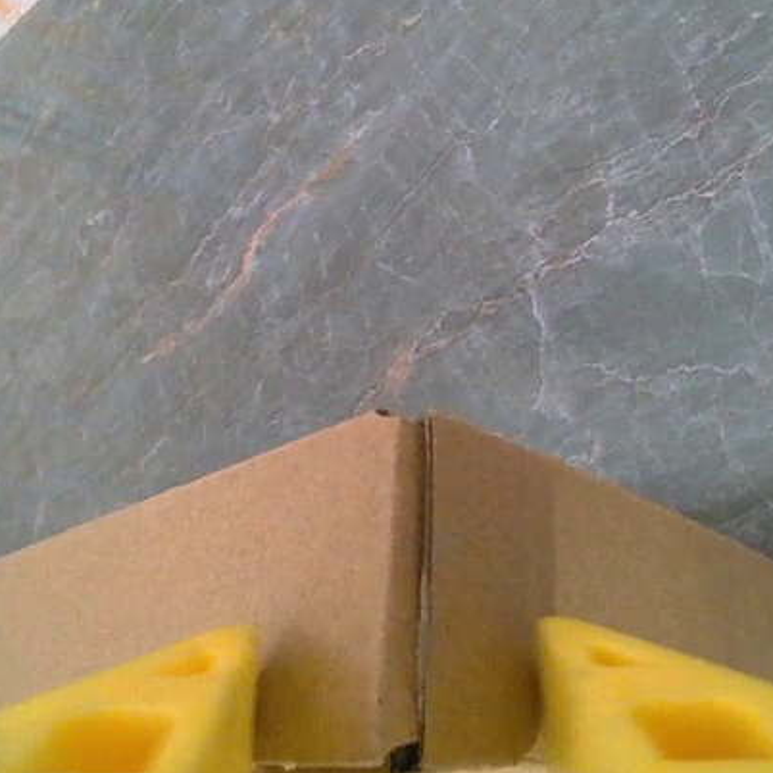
how far r the fingers from the cardboard near (x=397, y=552)
Give it in cm. Leave out the unit.
=> 1.6
